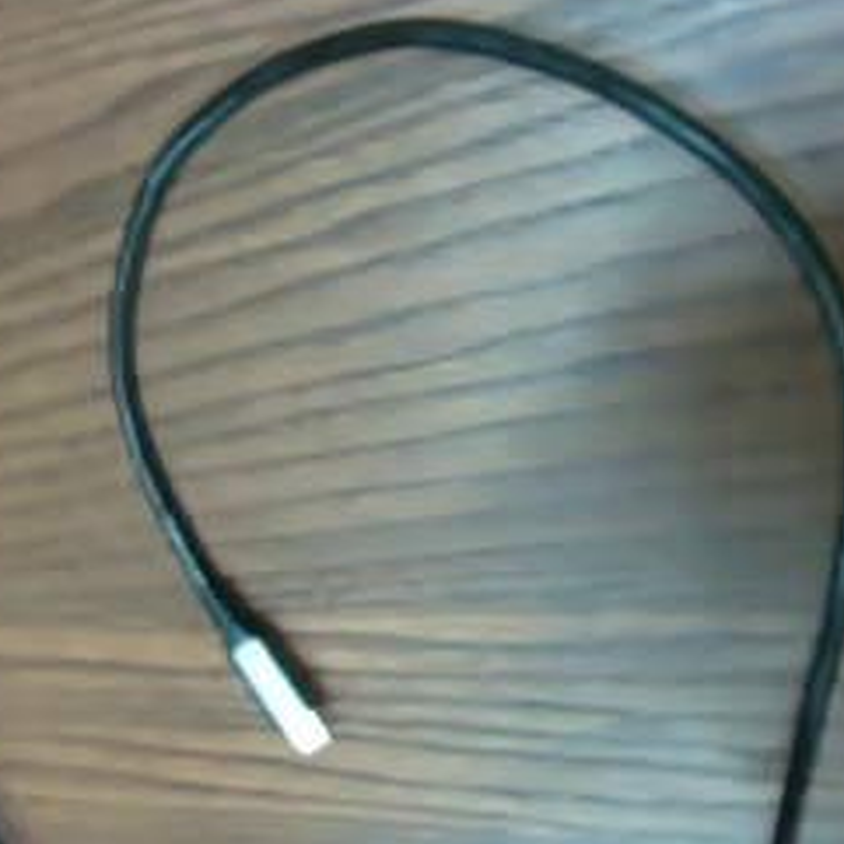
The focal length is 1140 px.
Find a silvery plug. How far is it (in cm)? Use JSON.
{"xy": [285, 705], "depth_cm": 26.5}
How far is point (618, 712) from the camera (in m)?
0.243
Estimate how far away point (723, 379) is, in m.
0.215
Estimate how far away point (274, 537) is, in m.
0.256
